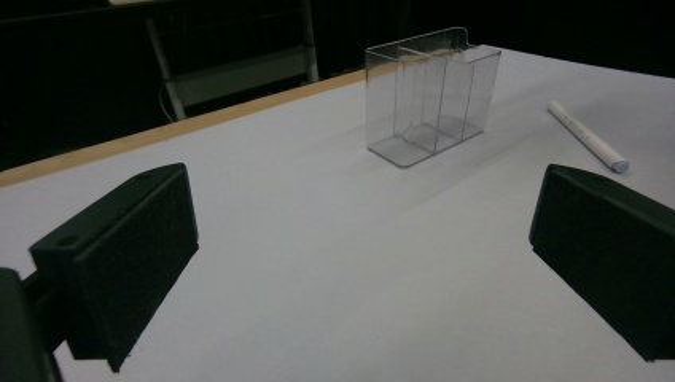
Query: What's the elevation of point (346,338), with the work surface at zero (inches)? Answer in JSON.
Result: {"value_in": 0.0}
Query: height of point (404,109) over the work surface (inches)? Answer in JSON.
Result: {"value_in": 2.2}
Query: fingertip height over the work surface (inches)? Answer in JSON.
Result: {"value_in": 4.7}
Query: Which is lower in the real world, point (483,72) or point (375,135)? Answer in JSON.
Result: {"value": "point (375,135)"}
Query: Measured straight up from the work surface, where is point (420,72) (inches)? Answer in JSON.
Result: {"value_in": 3.5}
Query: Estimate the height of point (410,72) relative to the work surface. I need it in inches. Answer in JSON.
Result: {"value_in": 3.5}
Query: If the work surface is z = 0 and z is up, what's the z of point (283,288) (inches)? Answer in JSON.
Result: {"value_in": 0.0}
